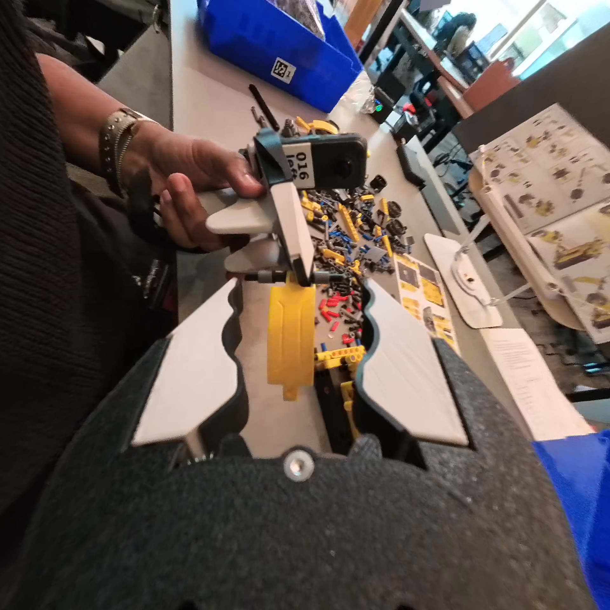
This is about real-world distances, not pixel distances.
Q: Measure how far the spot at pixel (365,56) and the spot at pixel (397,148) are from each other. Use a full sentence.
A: The spot at pixel (397,148) lies at a distance from the spot at pixel (365,56) of about 1.224 metres.
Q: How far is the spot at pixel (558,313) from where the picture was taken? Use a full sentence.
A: From the lens, the spot at pixel (558,313) is about 0.381 metres away.
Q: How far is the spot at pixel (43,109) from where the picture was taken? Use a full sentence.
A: Looking through the camera, the spot at pixel (43,109) is about 0.172 metres away.
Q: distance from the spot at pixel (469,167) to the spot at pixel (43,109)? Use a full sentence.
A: The direct distance between the spot at pixel (469,167) and the spot at pixel (43,109) works out to 4.961 metres.
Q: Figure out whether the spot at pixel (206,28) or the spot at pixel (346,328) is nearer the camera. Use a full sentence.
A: The nearer to the camera, of the spot at pixel (346,328) and the spot at pixel (206,28), is the spot at pixel (346,328).
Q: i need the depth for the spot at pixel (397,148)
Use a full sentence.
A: The spot at pixel (397,148) has a depth from the camera of 0.708 metres.
